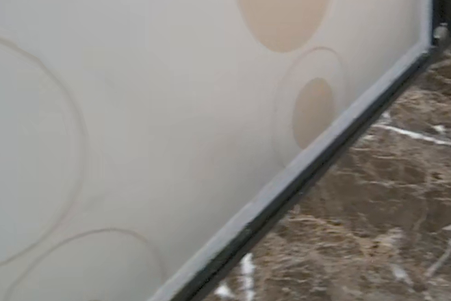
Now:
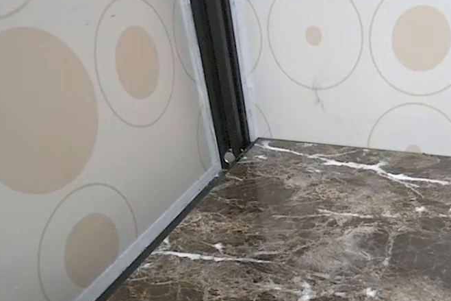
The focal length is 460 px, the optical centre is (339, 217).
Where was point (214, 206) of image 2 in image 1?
[434, 85]
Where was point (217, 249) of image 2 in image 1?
[438, 131]
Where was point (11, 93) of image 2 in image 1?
out of view
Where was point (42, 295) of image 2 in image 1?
[273, 149]
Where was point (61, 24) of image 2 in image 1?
out of view
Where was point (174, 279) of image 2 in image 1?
[395, 155]
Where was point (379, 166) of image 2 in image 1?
out of view
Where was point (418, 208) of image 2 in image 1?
out of view
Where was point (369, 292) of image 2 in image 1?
out of view
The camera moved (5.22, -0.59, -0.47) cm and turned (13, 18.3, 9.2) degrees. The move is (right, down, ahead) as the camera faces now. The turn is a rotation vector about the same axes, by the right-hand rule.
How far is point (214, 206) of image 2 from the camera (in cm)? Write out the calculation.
Same point in image 1: (434, 85)
Lens distortion: small, but non-square pixels can throw off triangulation
Depth ≈ 40.0 cm
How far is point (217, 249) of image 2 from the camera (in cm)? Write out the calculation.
Same point in image 1: (438, 131)
Lens distortion: small, but non-square pixels can throw off triangulation
Depth ≈ 35.0 cm
